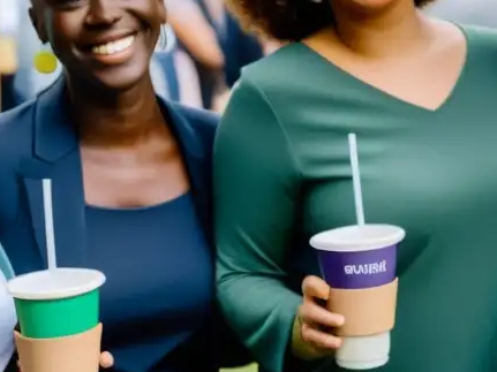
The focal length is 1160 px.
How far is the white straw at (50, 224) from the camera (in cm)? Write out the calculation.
Edge pixels: (46, 178), (52, 269)
Physical size ≈ 18.1 cm
Size in the image = √((52 - 46)² + (269 - 178)²) = 91 px
Depth = focal length · physical size / size in the image = 1160 · 18.1 / 91 = 230.7 cm
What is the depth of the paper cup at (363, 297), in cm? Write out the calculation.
Edge pixels: (357, 225), (357, 370)
Physical size ≈ 27.3 cm
Size in the image = 370 - 225 = 145 px
Depth = focal length · physical size / size in the image = 1160 · 27.3 / 145 = 218.4 cm
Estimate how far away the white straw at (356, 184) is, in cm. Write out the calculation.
Edge pixels: (351, 132), (361, 226)
Physical size ≈ 19.0 cm
Size in the image = √((361 - 351)² + (226 - 132)²) = 95 px
Depth = focal length · physical size / size in the image = 1160 · 19.0 / 95 = 232.0 cm
